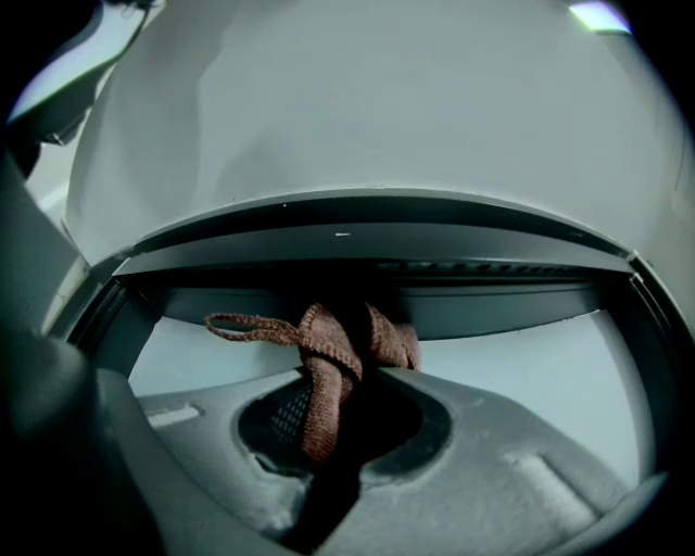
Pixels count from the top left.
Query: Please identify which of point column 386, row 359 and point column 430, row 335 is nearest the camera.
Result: point column 386, row 359
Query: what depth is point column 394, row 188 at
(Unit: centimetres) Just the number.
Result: 13.7
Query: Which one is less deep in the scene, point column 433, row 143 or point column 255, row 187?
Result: point column 433, row 143
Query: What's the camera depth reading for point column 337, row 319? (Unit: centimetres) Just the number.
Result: 9.8
